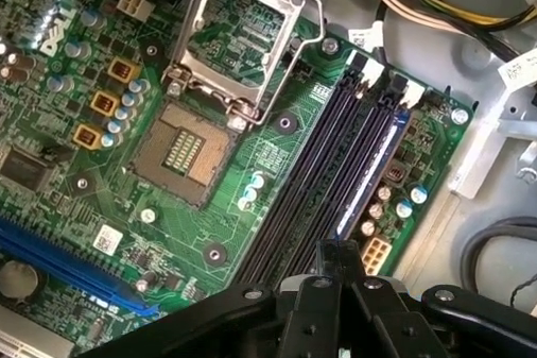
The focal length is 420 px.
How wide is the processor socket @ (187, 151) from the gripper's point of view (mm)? 41 millimetres
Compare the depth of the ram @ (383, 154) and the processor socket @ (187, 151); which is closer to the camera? the ram
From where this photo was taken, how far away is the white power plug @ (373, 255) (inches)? 7.7 inches
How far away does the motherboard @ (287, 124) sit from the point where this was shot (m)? 0.206 metres
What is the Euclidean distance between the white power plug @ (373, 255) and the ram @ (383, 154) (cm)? 5.3 centimetres
